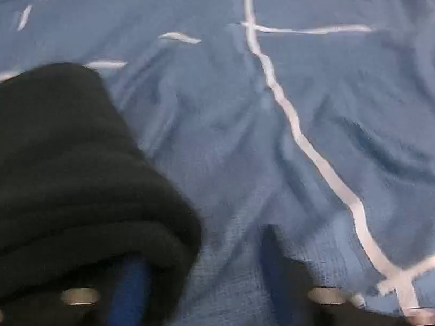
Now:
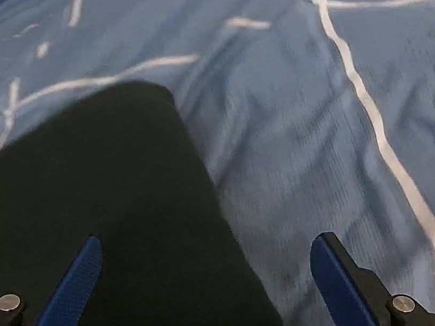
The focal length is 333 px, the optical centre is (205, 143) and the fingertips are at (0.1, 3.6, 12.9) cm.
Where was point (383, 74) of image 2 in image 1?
[300, 83]
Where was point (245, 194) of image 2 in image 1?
[174, 169]
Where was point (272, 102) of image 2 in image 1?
[200, 100]
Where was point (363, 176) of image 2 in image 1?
[281, 157]
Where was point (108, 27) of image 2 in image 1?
[54, 33]
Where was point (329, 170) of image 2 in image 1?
[249, 153]
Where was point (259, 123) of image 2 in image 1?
[188, 115]
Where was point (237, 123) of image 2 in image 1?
[167, 114]
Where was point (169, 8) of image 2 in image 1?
[112, 22]
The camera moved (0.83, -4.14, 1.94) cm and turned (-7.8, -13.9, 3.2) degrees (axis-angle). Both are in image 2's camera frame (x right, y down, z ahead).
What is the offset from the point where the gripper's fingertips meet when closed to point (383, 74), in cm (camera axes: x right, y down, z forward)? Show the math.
In image 1: (300, 83)
Lens distortion: too large to triangulate
Estimated depth ≈ 21.9 cm
Right of the camera ≈ 13.3 cm
Down from the camera ≈ -5.2 cm
Offset = (right, down, depth) − fingertips = (13.3, -5.2, 21.9) − (0.1, 3.6, 12.9) = (13.2, -8.8, 9.0) cm
Between the fingers? no
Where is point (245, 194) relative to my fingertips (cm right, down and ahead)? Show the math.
In image 1: (174, 169)
Lens distortion: small
Corrected for the turn = (174, 169) rotated by (7.8, 13.9, -3.2) degrees = (256, 123)
Shift in y = 123 − 194 = -71 px
Pixels from centre = 123 − 143 = -20 px
Depth = (focal length × move down − pixels from centre × move ahead) ÷ shift = (333 × (-4.14) − (-20) × 1.94) ÷ (-71) = (-1378.62 − (-38.8)) ÷ (-71) = -1339.82 ÷ (-71) = 18.9 cm
Right of the camera = (x − centre x) × depth ÷ focal length = (245 − 205) × 18.9 ÷ 333 = 2.3 cm
Down from the camera = (y − centre y) × depth ÷ focal length = (194 − 143) × 18.9 ÷ 333 = 2.9 cm
Offset = (right, down, depth) − fingertips = (2.3, 2.9, 18.9) − (0.1, 3.6, 12.9) = (2.2, -0.7, 6.0) cm
Between the fingers? no
